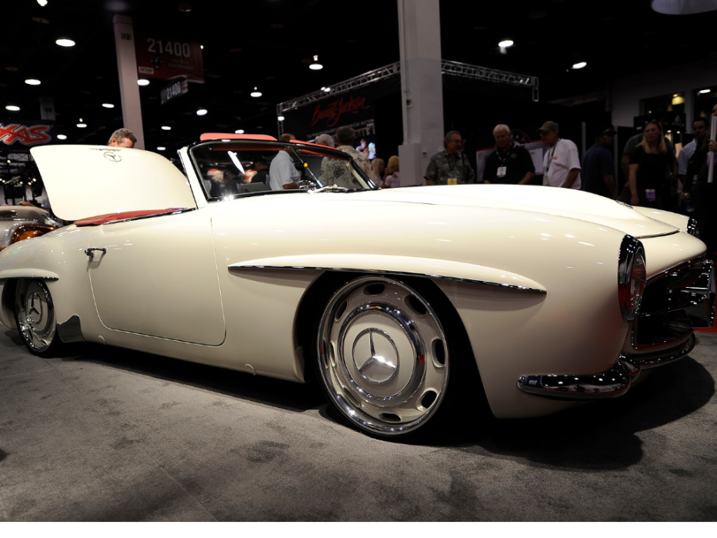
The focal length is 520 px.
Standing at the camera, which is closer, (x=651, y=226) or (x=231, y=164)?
(x=651, y=226)

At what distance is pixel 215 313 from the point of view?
87.4 inches

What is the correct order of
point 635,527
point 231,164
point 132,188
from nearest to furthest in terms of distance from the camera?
point 635,527 → point 231,164 → point 132,188

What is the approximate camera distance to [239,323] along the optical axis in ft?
7.05

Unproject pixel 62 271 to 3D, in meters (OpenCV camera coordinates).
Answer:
(-1.70, 0.01, 2.98)

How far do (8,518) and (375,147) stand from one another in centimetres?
923

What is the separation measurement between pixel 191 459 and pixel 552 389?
1236mm

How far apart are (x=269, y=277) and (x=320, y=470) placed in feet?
2.42

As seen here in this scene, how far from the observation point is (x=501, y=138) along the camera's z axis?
5.76 m

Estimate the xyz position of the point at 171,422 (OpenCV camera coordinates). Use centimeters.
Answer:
(-78, 64, 217)

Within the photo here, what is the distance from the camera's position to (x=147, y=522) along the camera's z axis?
144 centimetres

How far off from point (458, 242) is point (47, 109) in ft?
63.2

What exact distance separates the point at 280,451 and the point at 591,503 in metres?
1.01

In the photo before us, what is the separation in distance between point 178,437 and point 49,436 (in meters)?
0.55

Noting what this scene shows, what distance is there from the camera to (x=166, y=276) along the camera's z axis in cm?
237

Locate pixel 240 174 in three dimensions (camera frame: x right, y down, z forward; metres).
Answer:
(-0.60, -0.48, 2.63)

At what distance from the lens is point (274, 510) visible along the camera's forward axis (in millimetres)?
1477

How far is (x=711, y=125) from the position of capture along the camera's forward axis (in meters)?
4.85

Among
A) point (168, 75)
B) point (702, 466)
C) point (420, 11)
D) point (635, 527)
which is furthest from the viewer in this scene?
point (168, 75)

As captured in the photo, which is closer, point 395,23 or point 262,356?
point 262,356

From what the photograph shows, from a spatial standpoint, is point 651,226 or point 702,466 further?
point 651,226

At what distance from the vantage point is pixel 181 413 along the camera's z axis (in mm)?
2259

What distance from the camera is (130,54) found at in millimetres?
10247
